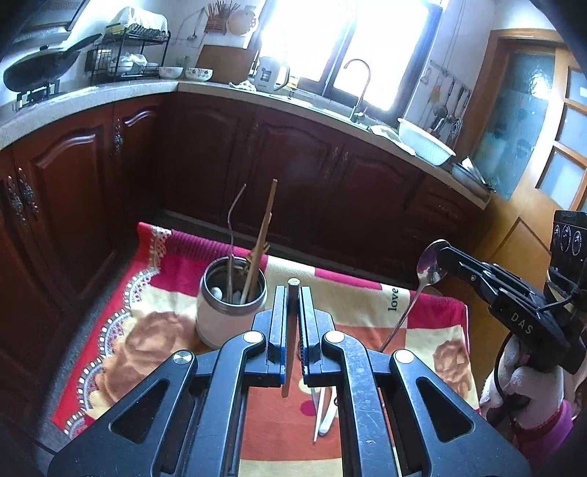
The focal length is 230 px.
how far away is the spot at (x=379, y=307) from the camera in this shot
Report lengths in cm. 44.1 centimetres.
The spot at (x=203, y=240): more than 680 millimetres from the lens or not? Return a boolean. False
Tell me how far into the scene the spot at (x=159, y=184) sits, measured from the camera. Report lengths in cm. 102.6 centimetres.
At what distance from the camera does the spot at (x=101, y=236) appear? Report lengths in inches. 25.5 inches.
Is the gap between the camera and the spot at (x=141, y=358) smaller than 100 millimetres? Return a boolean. False
